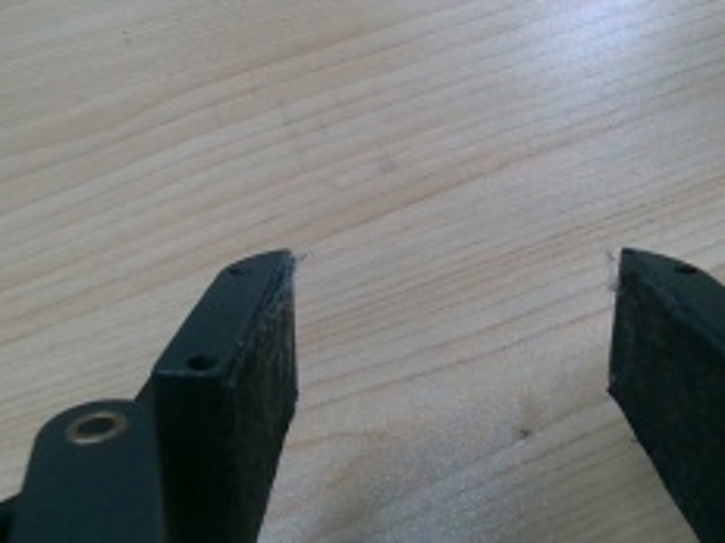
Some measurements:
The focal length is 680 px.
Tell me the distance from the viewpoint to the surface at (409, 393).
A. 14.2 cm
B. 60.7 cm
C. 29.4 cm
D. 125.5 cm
A.
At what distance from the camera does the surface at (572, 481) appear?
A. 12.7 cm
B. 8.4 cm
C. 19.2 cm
A.
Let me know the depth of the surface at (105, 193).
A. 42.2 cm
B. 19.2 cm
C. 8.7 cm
B.
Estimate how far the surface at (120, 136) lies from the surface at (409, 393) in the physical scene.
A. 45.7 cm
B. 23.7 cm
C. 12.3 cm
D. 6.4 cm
C.
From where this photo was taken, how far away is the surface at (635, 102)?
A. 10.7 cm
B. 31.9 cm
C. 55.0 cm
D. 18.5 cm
D.
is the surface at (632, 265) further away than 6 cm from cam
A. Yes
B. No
A.
